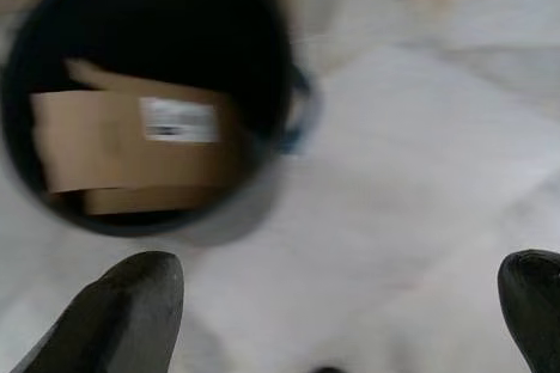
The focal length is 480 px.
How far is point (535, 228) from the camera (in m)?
0.64
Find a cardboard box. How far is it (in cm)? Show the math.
Pixel: (141, 145)
Opposite edges: (135, 78), (144, 210)
Apparent size = sqrt((144 - 135)^2 + (210 - 78)^2) = 132 px
Actual size: about 15.1 cm
Depth = focal length * actual size / apparent size = 480 * 15.1 / 132 = 54.9 cm
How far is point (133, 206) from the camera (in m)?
0.54
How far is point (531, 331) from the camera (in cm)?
8.8
